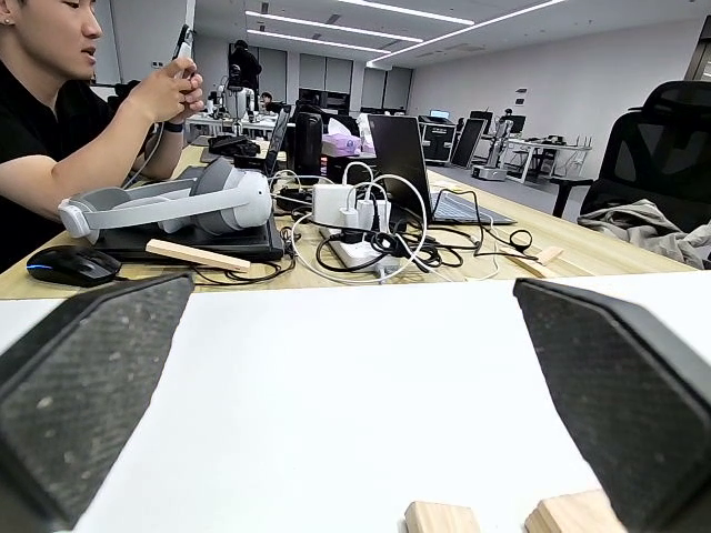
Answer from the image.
which is nearer, pixel (40,36) or the cluttered light-wood table near (621,253)
Reply in plain English.
Pixel (40,36), by the look of it.
What is the distance between the camera and pixel (456,300)? Reply in plain English.
Estimated at 18.1 inches.
What's the difference between how far pixel (191,102) is and how far pixel (442,431) is from the camera? Reply in plain English.
By about 17.4 inches.
Which one is more in the foreground, pixel (44,478) or pixel (222,439)? Reply in plain English.
Pixel (44,478) is closest.
Quick check: how far is pixel (44,478) from the cluttered light-wood table near (621,253)? Reply in plain English.
Looks like 37.7 inches.
Can you tell how far pixel (376,501) is from the camera? Reply in plain English.
Looks like 8.4 inches.
Find the distance between pixel (442,431) and pixel (376,501). Reply in plain English.
3.1 inches or so.
